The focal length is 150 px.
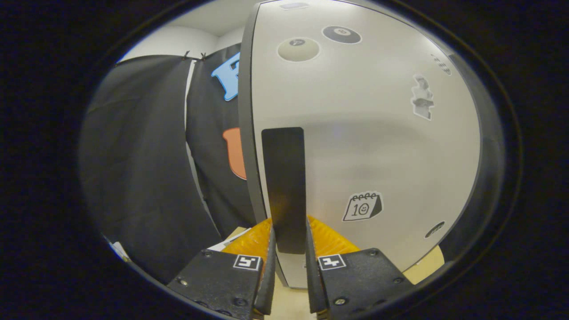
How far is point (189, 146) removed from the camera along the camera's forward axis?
770 millimetres

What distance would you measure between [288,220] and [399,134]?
0.15 meters

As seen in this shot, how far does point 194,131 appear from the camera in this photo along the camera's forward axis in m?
0.74

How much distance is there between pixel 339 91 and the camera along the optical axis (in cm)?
11.2

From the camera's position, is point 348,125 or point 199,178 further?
point 199,178

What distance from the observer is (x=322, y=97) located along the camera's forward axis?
116 millimetres

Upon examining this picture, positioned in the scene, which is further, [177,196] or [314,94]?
[177,196]

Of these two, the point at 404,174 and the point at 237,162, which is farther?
the point at 237,162

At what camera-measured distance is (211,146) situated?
718 millimetres

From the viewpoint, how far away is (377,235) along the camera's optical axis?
15.0cm

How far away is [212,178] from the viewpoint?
761 millimetres

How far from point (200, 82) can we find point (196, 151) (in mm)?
539

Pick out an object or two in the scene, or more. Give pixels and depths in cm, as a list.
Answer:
- tall dark handle [284,178]: 11.4 cm
- shoe cabinet door [364,133]: 11.9 cm

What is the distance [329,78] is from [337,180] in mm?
114

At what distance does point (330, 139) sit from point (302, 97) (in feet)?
0.17

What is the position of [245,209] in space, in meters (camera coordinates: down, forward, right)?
(0.273, 0.743, -0.241)

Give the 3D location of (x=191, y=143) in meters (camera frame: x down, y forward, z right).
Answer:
(-0.159, 0.761, -0.615)

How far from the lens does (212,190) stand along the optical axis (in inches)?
30.81
